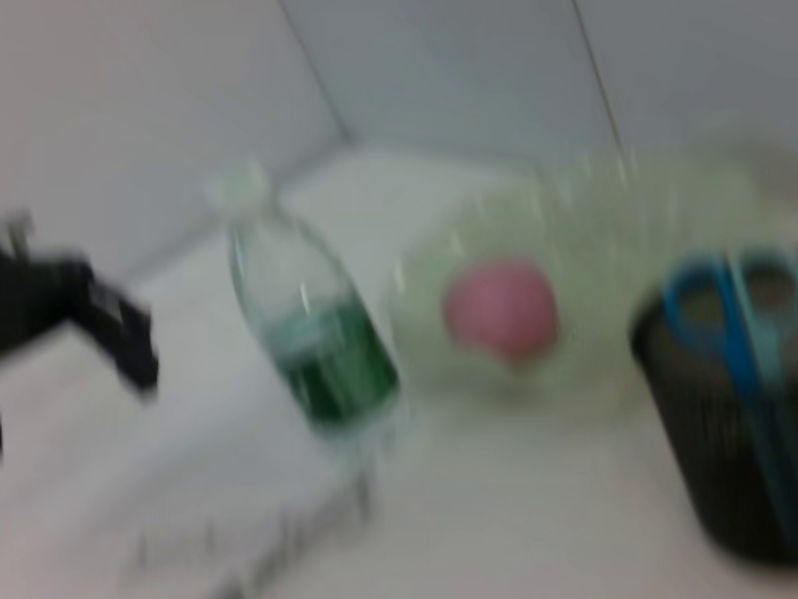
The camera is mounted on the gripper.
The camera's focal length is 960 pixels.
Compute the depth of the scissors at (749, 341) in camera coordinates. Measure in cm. I'd estimate 36.3 cm.
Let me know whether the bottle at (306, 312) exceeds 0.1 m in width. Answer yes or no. no
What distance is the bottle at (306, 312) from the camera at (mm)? 485 mm.
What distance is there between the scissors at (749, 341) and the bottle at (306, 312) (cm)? My estimate is 21.7 cm.
